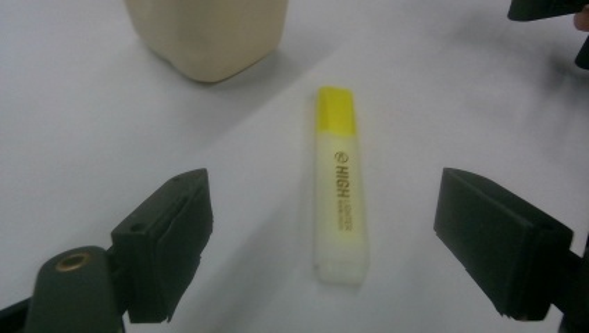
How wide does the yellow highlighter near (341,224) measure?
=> approx. 2.4 cm
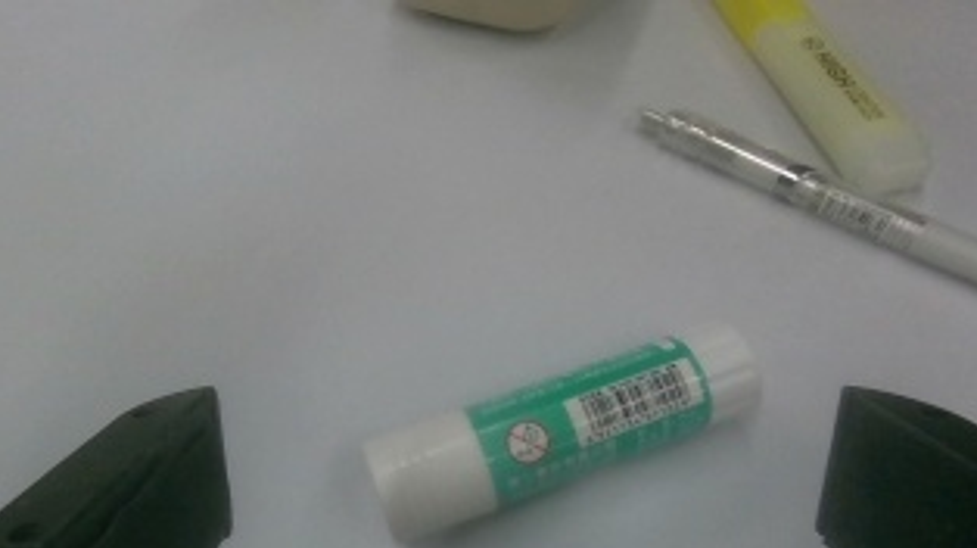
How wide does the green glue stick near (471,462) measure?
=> approx. 2.2 cm
